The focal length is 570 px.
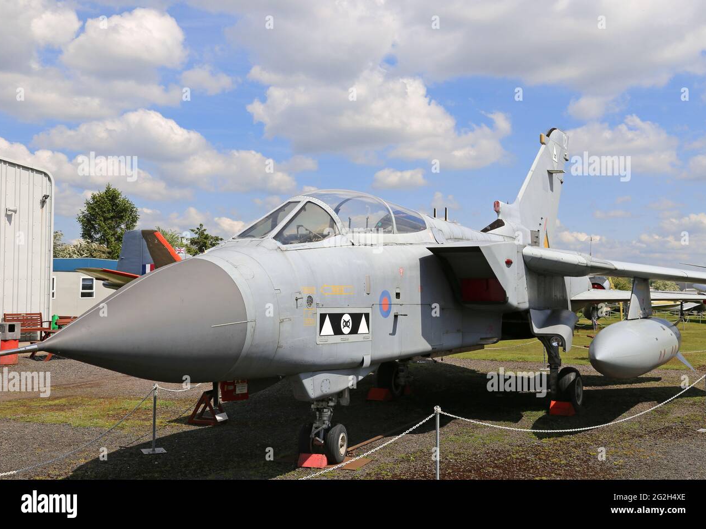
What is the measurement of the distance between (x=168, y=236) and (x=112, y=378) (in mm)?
55894

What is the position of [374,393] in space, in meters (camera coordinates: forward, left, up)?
(11.19, -0.42, -2.55)

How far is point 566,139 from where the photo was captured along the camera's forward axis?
1404cm

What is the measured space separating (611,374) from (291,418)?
196 inches

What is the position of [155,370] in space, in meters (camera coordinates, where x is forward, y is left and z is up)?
(4.34, 1.51, -0.81)

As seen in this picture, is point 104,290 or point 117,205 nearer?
point 104,290

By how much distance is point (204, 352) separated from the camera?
4.49m

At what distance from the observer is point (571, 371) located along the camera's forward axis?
9.72 m

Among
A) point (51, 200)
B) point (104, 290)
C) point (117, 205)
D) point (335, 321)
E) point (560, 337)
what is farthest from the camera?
point (117, 205)

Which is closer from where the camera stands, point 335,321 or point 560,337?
point 335,321

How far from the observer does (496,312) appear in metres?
8.84

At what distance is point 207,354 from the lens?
4520mm

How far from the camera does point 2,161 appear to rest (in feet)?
58.9

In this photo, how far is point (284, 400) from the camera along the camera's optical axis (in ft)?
36.1

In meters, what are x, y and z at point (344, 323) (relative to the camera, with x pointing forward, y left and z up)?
(5.98, 0.09, -0.63)

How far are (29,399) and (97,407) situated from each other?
1.99 metres

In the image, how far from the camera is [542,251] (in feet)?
28.2

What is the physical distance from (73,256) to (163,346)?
5268 centimetres

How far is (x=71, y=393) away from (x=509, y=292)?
9.51 meters

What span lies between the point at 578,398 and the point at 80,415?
28.0 feet

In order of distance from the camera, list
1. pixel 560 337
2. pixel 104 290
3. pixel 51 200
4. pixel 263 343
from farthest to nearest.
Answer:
pixel 104 290 → pixel 51 200 → pixel 560 337 → pixel 263 343

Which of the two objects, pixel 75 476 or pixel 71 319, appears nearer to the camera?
pixel 75 476

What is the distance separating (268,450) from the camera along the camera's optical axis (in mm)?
6817
